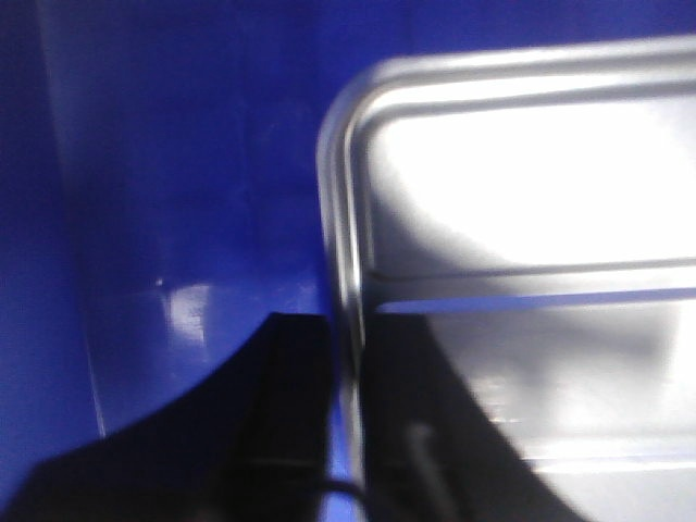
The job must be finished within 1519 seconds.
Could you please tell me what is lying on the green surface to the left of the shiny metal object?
The surface to the left of the metal object is actually blue, and nothing is clearly lying on it.
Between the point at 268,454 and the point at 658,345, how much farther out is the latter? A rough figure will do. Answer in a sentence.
My estimate is 5 cm.
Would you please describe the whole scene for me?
A shiny, silver metal tray-like object with a rounded corner fills the right side of the view, with bright reflections on it. A deep blue surface covers the left side. Dark, blurry gripper fingers reach in from the bottom edge.
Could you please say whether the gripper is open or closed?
It looks nearly closed.
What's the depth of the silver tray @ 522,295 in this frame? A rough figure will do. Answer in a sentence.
It's about 12 cm away.
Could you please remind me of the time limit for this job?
1519 seconds
